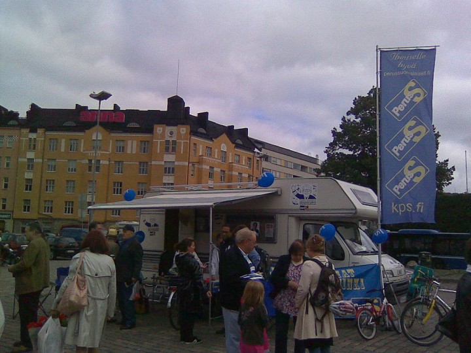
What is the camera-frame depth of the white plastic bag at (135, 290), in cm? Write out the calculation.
Edges: (138, 280), (133, 300)
Physical size parallel to the image plane ~ 37.8 cm
Size in the image = sqrt((138 - 133)**2 + (300 - 280)**2) = 21 px
Focal length ~ 480 px
Depth = focal length * physical size / size in the image = 480 * 37.8 / 21 = 864.0 cm
